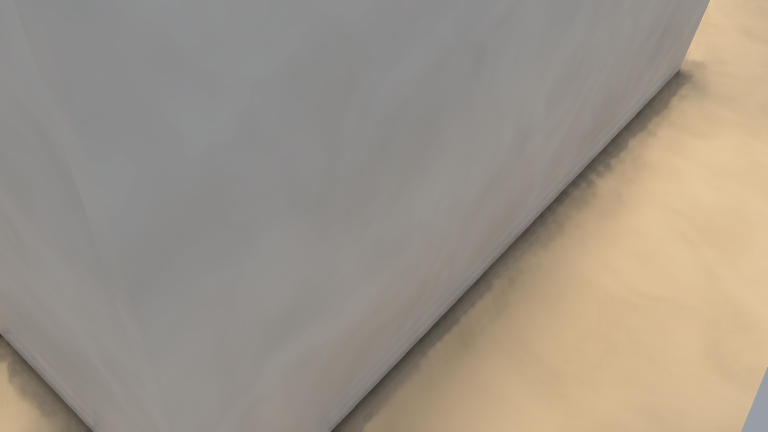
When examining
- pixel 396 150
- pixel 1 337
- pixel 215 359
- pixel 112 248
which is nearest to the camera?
pixel 112 248

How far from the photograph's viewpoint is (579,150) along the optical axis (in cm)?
262.2

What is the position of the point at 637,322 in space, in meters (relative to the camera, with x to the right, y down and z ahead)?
(0.897, 0.377, 2.230)

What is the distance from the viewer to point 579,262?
2.43m

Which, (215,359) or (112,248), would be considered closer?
(112,248)

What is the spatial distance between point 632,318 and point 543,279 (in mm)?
334

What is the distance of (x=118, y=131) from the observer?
2.417 ft

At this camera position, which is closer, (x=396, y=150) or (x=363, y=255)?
(x=396, y=150)

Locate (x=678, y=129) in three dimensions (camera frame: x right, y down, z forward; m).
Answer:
(1.476, -0.434, 3.157)

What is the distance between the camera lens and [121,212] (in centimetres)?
80.0

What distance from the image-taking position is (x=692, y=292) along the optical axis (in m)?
2.35

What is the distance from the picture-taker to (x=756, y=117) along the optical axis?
10.812ft

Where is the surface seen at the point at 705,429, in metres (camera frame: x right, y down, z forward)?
(0.990, 0.658, 1.941)

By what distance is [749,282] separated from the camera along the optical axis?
2415mm

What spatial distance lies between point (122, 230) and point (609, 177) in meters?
2.43

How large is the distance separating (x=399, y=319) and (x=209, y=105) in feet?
3.75

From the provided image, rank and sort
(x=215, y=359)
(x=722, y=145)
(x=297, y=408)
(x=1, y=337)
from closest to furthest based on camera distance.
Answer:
(x=215, y=359) → (x=297, y=408) → (x=1, y=337) → (x=722, y=145)

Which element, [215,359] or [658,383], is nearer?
[215,359]

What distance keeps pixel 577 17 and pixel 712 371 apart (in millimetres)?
1249

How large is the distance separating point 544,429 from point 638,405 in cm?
33.2

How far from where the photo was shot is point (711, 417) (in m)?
1.97

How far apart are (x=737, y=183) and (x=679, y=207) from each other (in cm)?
38.7

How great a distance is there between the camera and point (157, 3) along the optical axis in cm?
69.6
